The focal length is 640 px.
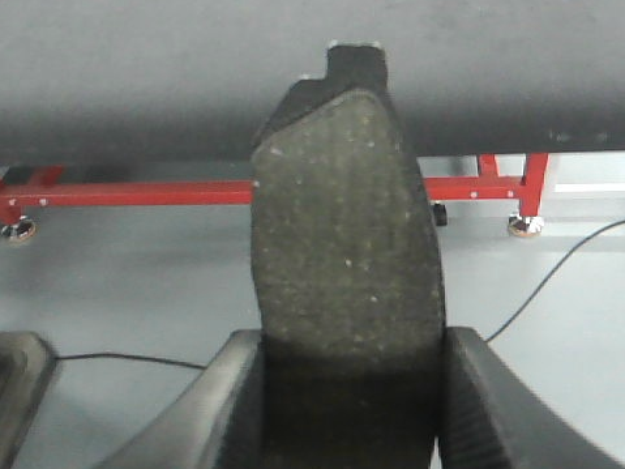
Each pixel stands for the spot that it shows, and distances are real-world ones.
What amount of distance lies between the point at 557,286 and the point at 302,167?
142.9 centimetres

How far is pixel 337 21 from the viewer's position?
0.722 metres

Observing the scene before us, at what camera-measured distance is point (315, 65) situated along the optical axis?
66.5 centimetres

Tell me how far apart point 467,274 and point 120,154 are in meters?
0.991

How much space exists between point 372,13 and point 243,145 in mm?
226

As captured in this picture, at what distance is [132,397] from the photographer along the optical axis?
4.410 feet

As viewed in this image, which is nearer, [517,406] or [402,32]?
[517,406]

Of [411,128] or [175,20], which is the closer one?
[411,128]

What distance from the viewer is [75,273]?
5.307ft

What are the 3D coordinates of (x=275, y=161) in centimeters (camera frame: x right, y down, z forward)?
(-0.7, -1.3, 11.5)

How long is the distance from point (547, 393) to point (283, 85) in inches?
35.21

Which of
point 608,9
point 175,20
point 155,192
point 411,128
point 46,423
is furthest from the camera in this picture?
point 155,192

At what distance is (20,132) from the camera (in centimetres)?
68.5

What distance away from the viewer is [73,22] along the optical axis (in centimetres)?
78.9

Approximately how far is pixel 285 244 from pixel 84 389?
4.518 ft

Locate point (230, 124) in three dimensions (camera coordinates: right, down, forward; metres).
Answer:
(-0.081, -0.108, 0.638)

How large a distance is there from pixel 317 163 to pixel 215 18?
69.6 cm

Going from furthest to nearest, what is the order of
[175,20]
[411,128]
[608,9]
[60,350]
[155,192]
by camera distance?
1. [155,192]
2. [60,350]
3. [175,20]
4. [608,9]
5. [411,128]

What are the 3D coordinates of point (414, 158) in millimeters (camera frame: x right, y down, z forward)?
(19, -14, 117)

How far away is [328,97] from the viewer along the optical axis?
0.115 m

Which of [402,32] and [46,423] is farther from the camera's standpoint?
[46,423]

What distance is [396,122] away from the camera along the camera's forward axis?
11.5 cm

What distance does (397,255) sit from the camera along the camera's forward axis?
0.116 metres
